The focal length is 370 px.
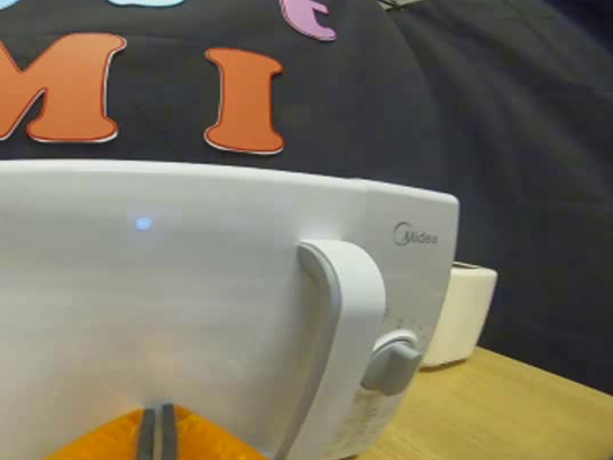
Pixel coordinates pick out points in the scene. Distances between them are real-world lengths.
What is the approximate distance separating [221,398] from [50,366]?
0.08 metres

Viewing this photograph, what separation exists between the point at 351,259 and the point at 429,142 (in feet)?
1.93

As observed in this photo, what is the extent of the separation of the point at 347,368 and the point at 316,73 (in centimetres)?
58.0

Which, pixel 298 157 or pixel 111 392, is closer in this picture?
pixel 111 392

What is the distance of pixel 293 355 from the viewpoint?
0.16 metres

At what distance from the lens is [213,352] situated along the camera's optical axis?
0.446ft

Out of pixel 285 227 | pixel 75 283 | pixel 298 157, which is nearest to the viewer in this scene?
pixel 75 283

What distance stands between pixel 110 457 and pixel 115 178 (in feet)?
0.34

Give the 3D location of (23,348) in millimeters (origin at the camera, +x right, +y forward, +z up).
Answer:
(-99, 96, -49)

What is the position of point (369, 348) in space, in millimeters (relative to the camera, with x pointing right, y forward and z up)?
(30, 150, -54)

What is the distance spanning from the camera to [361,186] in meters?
0.16

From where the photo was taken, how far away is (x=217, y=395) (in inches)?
5.56

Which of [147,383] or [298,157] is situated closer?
[147,383]

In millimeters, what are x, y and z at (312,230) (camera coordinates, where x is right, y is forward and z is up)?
(2, 149, 0)

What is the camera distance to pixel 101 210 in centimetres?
10.5

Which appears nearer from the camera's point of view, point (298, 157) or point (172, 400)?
point (172, 400)

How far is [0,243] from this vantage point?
0.290ft

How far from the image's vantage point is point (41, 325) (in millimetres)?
99

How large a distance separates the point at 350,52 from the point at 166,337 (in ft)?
2.21

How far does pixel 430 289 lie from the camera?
20.1 cm

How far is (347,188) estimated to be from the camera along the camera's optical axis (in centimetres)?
15.7

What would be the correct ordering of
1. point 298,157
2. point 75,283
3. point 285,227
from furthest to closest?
point 298,157 > point 285,227 > point 75,283

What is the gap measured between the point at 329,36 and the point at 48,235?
67.3 cm
